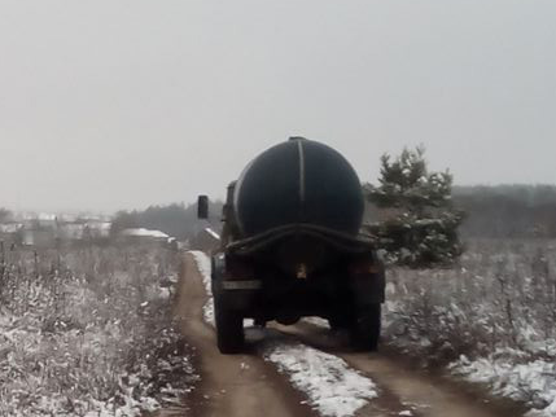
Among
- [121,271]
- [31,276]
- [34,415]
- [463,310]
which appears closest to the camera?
[34,415]

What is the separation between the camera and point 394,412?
29.7 feet

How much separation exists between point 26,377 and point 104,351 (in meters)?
1.55

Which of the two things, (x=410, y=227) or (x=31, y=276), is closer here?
(x=31, y=276)

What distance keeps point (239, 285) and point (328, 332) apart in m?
4.06

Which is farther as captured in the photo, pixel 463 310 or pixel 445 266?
pixel 445 266

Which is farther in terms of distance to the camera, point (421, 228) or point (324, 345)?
point (421, 228)

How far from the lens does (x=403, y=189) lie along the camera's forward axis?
2691cm

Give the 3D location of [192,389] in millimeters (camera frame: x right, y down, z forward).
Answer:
(-1216, 2570, 11139)

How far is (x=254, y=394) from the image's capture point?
10.6 m

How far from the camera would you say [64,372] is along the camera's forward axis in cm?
977

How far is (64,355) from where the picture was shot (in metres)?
10.5

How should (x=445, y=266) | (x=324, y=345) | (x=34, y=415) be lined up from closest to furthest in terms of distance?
(x=34, y=415)
(x=324, y=345)
(x=445, y=266)

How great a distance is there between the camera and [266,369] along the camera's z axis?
12484 millimetres

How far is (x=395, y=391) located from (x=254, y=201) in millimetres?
5265

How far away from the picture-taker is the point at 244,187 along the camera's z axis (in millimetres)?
14708

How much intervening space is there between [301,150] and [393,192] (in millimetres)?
12705

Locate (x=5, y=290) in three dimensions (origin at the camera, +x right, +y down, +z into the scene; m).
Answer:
(-5.35, 1.62, 15.31)

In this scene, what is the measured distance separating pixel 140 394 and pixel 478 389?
14.2ft

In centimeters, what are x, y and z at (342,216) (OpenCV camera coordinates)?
(119, 16, 1446)

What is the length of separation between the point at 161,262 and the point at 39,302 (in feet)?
103

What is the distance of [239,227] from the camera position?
15.4 metres

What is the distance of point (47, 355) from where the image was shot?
10435mm
